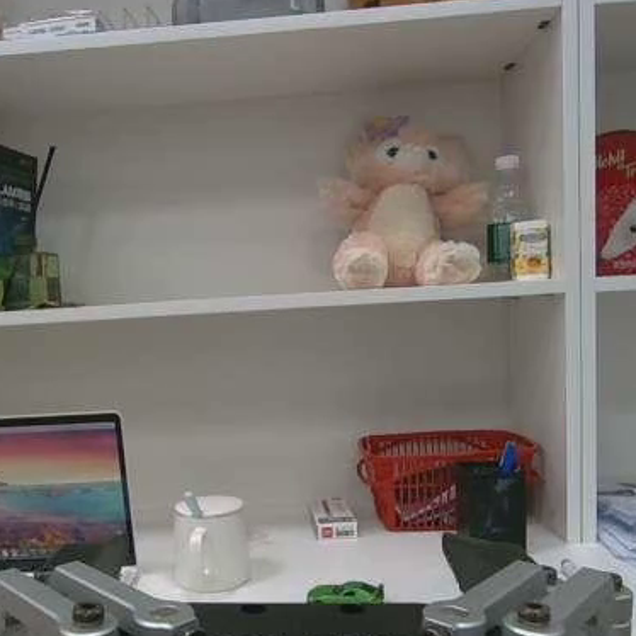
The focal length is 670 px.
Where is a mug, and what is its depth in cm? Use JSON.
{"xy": [211, 541], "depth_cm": 77.1}
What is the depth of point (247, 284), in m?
1.093
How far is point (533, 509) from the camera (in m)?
0.991
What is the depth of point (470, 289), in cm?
84.1
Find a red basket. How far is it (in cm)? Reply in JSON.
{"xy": [407, 468], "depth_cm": 92.6}
